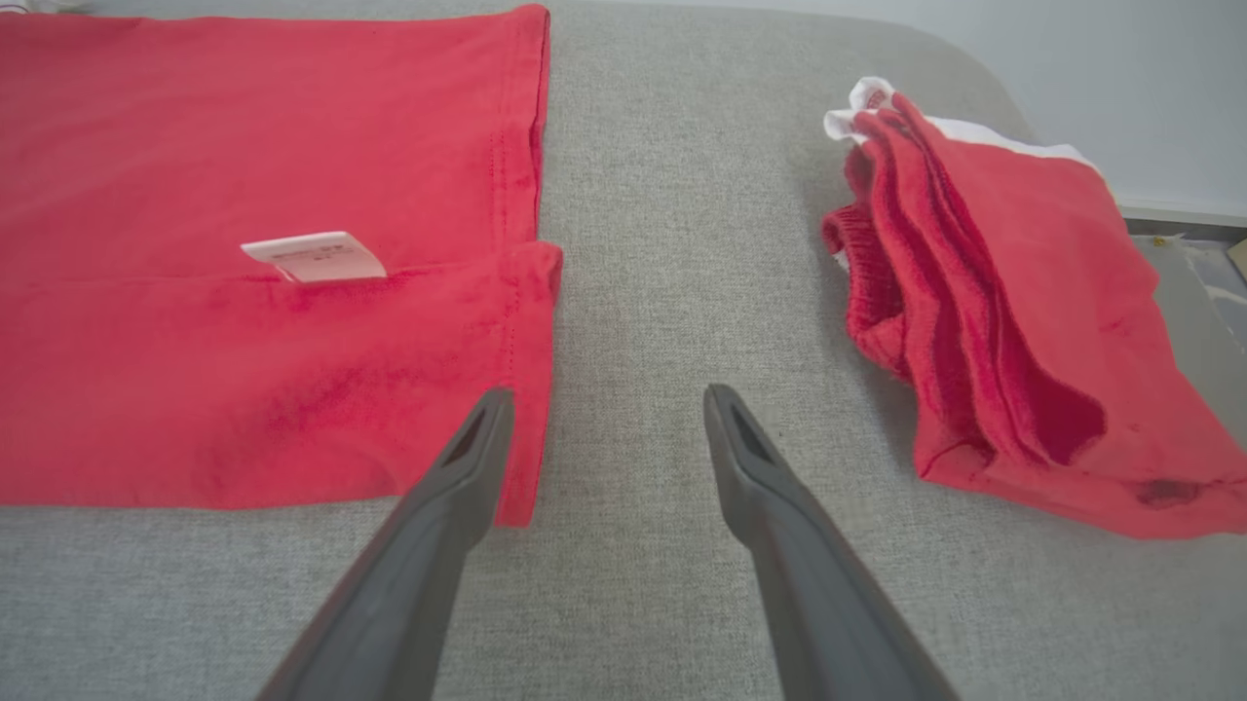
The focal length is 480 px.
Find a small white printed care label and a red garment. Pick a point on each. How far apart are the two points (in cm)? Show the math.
Small white printed care label: at (318, 256), depth: about 14.6 cm
Red garment: at (1006, 314), depth: about 13.0 cm
Offset across the image: about 20.2 cm
Depth offset = 14.6 - 13.0 = 1.6 cm
Straight-line distance = sqrt(offset across the image^2 + depth offset^2) = sqrt(20.2^2 + 1.6^2) = 20.3 cm
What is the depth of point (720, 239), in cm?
19.1
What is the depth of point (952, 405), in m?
0.140
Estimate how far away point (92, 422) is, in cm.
13.2
